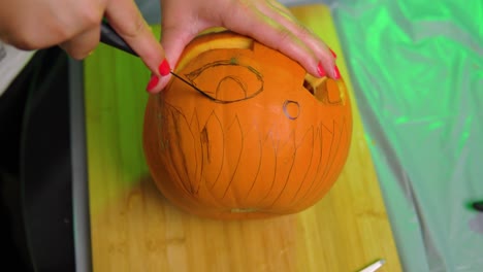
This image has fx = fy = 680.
Operator: Could you estimate how far the pumpkin at (246, 132) is from the camera, in centimetres? No need to be exact.
Robot: Maybe 73 centimeters.
Operator: The spot at pixel (153, 48) to the spot at pixel (397, 216), how far, in centimetres? No need to be exact.
Robot: That's roughly 45 centimeters.
Operator: If I'm looking through this camera, how far away is the carving knife, in centimetres? No need to be exact.
Robot: Somewhere near 67 centimeters.
Operator: Is the spot at pixel (29, 36) more in the foreground than the spot at pixel (397, 216)? Return a boolean.
Robot: true
Operator: If you measured straight from the pumpkin at (246, 132) to the carving knife at (123, 45) with a ruler, what would you get, in centimetres? No need to be exact.
Robot: It comes to 16 centimeters.
